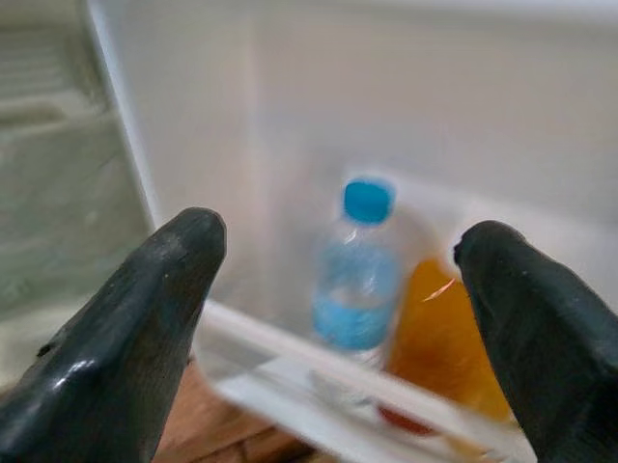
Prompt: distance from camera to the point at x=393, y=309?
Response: ~23.1 cm

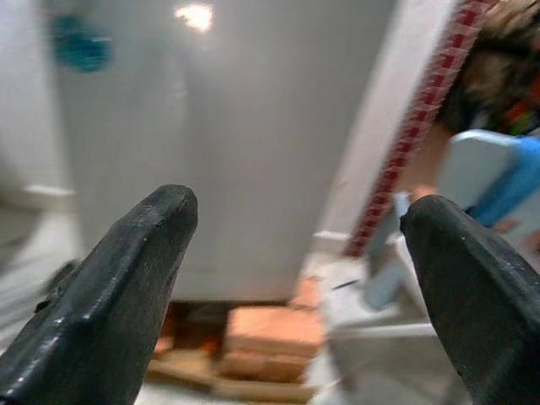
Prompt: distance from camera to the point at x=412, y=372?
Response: ~94.2 cm

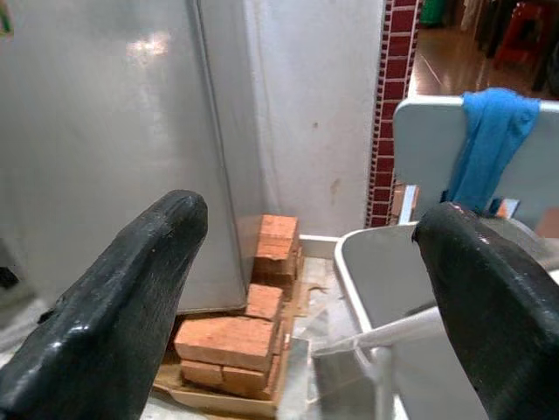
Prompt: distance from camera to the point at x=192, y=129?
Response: ~54.3 cm

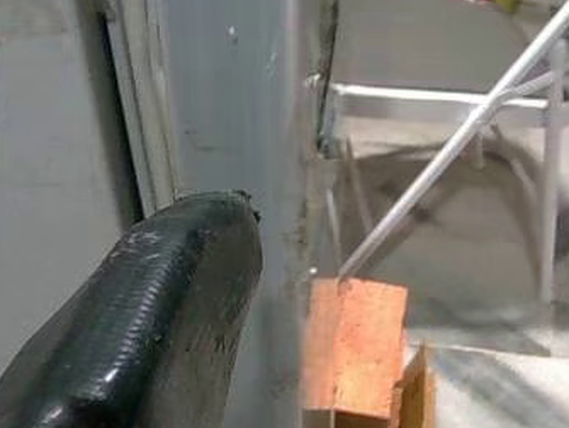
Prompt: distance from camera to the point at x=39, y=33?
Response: ~15.6 cm

